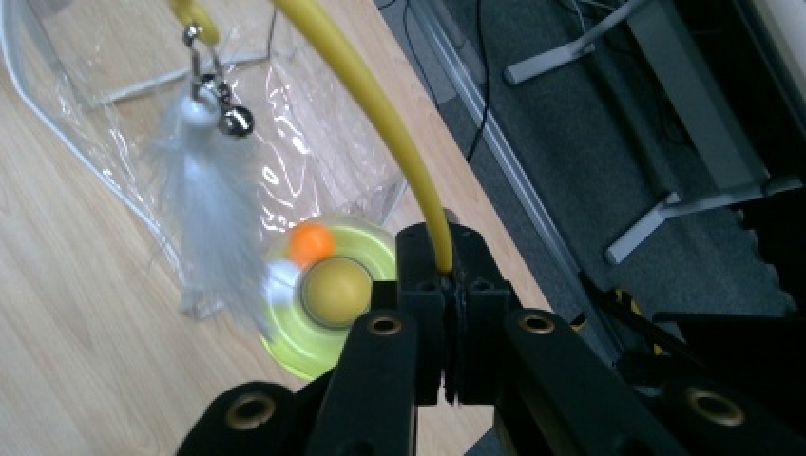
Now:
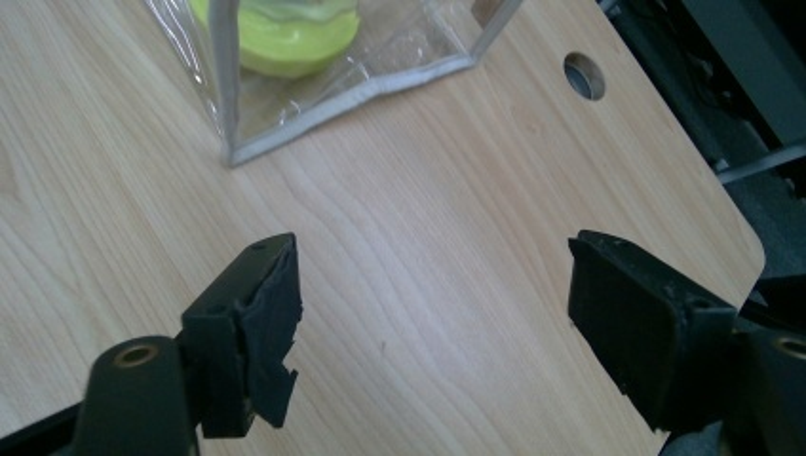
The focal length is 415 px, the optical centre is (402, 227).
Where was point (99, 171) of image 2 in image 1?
[130, 331]
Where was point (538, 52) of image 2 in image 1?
[409, 214]
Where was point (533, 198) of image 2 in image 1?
hidden
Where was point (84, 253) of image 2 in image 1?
[123, 374]
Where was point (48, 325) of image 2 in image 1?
[108, 410]
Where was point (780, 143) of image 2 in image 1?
[717, 188]
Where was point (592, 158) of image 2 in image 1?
hidden
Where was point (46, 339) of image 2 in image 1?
[107, 416]
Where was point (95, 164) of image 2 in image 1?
[128, 327]
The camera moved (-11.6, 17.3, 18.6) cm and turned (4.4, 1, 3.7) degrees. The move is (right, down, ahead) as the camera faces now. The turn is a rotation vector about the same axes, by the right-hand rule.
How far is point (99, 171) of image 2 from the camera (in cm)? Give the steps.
In image 1: (130, 331)
Lens distortion: small
With the camera's turn undone = (130, 331) rotated by (-4.4, -1, -3.7) degrees = (121, 385)
Disparity in y = 385 - 171 = 214 px
Pixels from centre = 385 - 227 = 158 px
Depth = (focal length × move down - pixels from centre × move ahead) / disparity = (415 × 17.3 - 158 × 18.6) / 214 = (7179.5 - 2938.8) / 214 = 4240.7 / 214 = 19.8 cm
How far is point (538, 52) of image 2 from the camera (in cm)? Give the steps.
In image 1: (409, 214)
Lens distortion: small
With the camera's turn undone = (409, 214) rotated by (-4.4, -1, -3.7) degrees = (402, 246)
Disparity in y = 246 - 52 = 194 px
Pixels from centre = 246 - 227 = 19 px
Depth = (focal length × move down - pixels from centre × move ahead) / disparity = (415 × 17.3 - 19 × 18.6) / 194 = (7179.5 - 353.4) / 194 = 6826.1 / 194 = 35.2 cm
